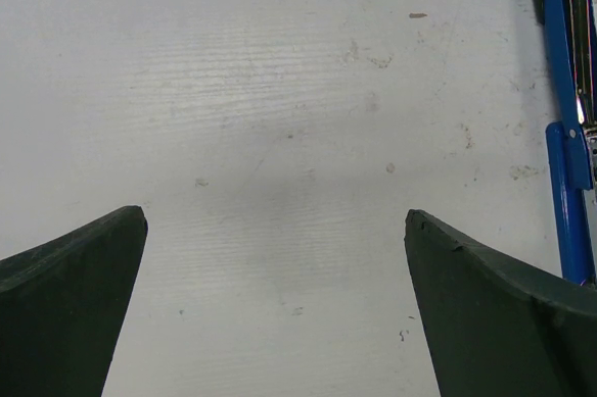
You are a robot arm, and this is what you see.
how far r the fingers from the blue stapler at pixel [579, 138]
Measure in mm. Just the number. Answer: 260
